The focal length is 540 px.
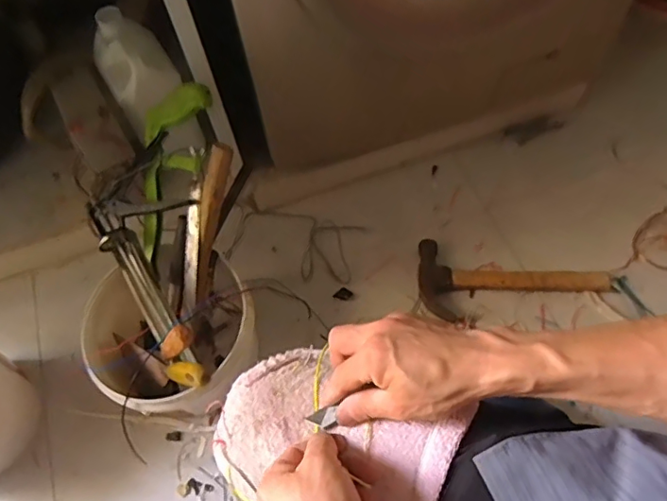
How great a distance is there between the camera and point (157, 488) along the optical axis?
77.7 cm

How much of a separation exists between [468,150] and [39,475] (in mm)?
875

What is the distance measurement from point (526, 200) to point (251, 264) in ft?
1.639

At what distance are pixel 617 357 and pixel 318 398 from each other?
0.238 metres

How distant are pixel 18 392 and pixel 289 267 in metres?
0.444

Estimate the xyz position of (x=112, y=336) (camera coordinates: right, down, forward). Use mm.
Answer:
(-326, 126, 805)

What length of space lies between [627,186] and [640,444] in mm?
689

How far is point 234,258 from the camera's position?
0.948 metres

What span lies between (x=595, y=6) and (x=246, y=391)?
3.379 feet

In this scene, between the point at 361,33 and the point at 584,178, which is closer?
the point at 361,33

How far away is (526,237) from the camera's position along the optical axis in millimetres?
942

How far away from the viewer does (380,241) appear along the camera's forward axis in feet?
3.069

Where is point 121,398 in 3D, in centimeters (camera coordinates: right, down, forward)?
(-27.5, 19.2, 70.6)

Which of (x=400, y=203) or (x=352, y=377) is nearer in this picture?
(x=352, y=377)

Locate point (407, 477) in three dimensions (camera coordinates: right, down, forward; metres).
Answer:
(0.057, 0.174, 0.417)

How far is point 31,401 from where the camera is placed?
81.7 centimetres

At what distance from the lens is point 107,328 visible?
80.2 centimetres

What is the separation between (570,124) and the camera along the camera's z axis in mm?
1011

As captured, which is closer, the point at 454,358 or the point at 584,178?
the point at 454,358

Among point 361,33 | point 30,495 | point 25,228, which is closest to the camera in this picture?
point 361,33

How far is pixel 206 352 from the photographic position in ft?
2.827

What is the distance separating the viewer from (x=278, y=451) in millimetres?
464

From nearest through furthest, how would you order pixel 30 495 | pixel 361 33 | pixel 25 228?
pixel 361 33
pixel 30 495
pixel 25 228
